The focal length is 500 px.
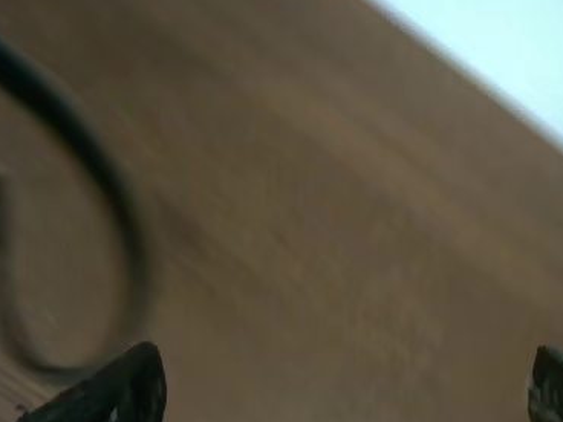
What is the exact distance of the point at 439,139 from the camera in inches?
15.92

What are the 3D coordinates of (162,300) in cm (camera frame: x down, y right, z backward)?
(5.6, -7.3, -32.8)

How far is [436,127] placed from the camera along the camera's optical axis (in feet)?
1.335

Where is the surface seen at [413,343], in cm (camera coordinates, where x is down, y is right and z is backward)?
(9.3, 9.4, -34.5)

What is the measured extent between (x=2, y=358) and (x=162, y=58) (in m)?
0.222

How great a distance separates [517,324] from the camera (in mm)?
363

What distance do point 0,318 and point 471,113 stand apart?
37.5 centimetres

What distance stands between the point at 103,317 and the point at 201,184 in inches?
4.10

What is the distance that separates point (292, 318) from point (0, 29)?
286 mm

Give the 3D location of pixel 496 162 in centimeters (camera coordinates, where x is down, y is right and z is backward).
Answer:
(-4.1, 18.6, -40.7)

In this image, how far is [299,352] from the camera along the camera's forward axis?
0.331 metres

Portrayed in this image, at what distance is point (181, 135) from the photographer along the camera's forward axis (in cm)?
36.6

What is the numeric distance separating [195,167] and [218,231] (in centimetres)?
5.0

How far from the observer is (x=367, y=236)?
14.37 inches

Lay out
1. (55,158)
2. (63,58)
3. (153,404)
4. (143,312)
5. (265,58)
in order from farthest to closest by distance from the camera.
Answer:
(265,58) > (63,58) > (55,158) > (143,312) > (153,404)

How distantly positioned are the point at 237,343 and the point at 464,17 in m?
0.306

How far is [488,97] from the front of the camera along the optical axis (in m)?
0.428

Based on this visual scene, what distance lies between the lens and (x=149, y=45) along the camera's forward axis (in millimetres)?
385

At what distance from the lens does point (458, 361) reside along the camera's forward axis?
0.346m

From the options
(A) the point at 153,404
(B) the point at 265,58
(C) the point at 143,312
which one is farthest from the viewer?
(B) the point at 265,58

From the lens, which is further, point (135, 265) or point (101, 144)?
point (101, 144)
